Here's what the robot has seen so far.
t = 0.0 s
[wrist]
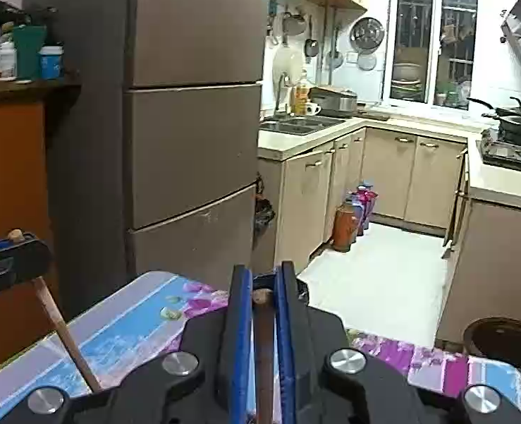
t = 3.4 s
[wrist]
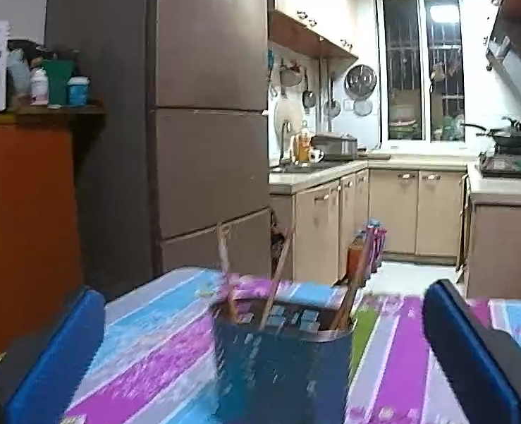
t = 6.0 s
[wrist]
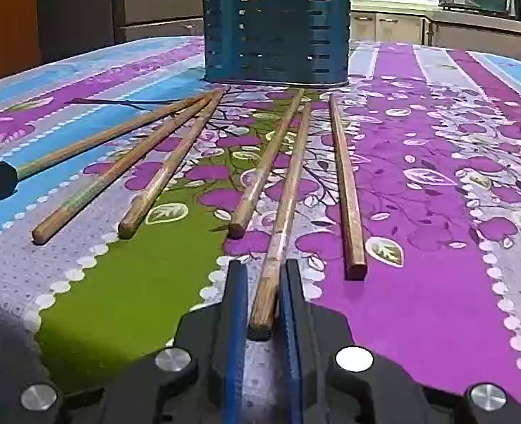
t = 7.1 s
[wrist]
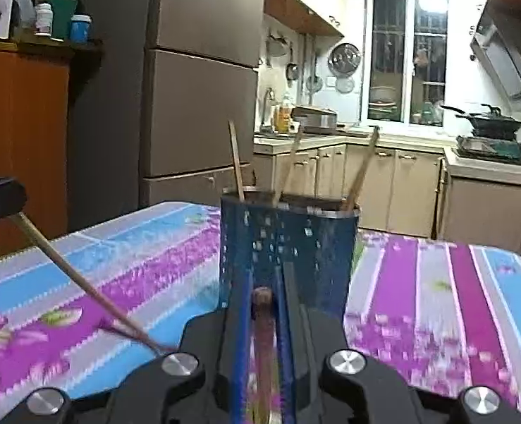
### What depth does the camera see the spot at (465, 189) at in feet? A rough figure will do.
5 feet

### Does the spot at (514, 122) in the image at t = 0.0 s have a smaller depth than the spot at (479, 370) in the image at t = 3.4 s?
no

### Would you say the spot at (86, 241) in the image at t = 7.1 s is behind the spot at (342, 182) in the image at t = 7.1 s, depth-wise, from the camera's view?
no

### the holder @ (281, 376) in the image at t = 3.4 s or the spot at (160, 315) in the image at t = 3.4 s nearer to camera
the holder @ (281, 376) in the image at t = 3.4 s

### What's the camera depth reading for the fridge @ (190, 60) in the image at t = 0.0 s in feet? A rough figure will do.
3 feet

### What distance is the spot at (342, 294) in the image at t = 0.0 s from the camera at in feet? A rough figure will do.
8 feet

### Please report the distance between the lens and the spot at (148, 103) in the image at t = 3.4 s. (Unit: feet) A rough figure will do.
4 feet

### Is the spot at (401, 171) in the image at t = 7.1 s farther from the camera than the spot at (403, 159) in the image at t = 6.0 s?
yes

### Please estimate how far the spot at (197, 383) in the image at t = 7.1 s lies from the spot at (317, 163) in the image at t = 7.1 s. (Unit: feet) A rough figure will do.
9 feet

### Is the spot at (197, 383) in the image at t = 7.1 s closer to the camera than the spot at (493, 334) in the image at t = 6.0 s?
yes

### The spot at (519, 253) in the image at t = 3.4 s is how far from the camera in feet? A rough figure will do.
5 feet

